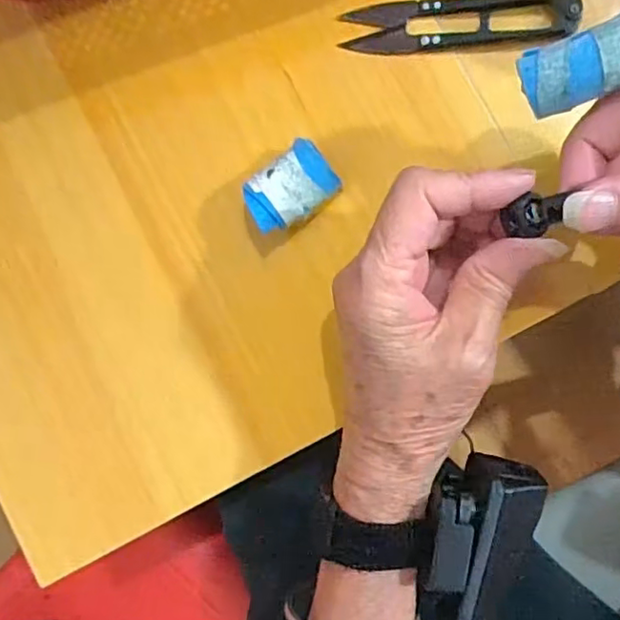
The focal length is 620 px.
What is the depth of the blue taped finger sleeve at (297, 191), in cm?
27.5
